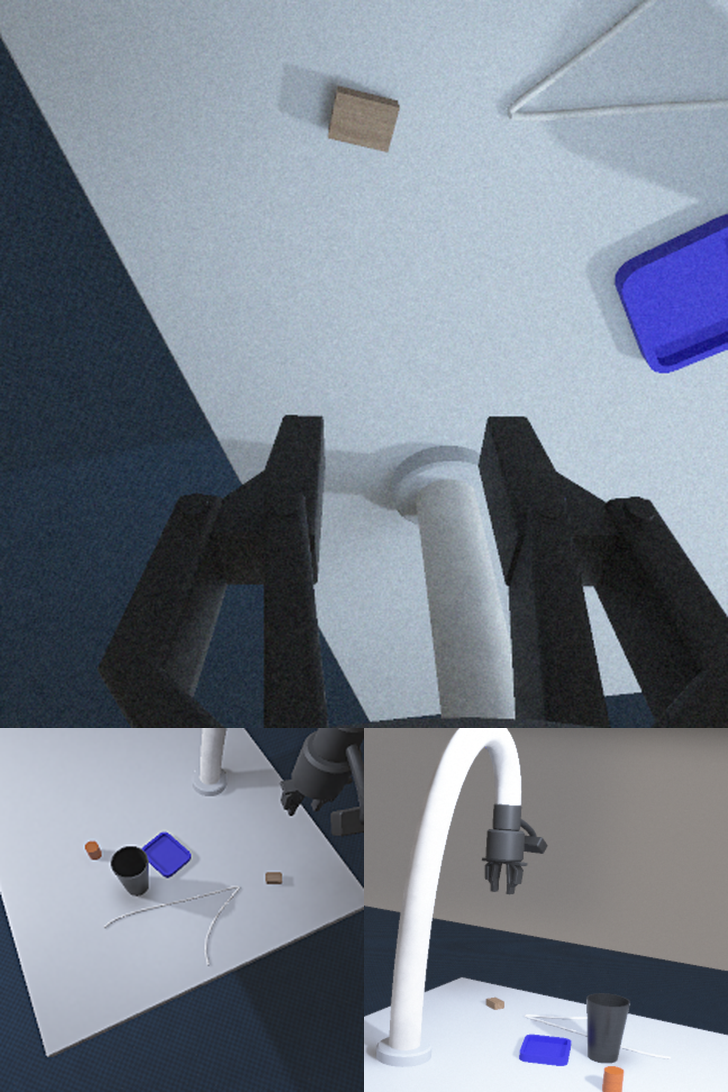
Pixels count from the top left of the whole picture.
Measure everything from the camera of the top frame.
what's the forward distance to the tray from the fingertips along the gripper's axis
24.6 cm

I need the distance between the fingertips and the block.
22.7 cm

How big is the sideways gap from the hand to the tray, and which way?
Right: 21.9 cm

